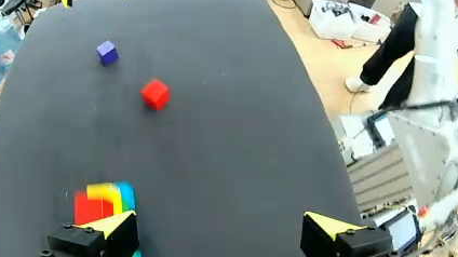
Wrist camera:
Would the small red cube seen at (157, 94) have to move leftward in the picture to reach its centre? Answer: No
If this photo were printed as a transparency, would the purple cube seen at (106, 51) appear on the left or right when viewed face-up? Answer: Left
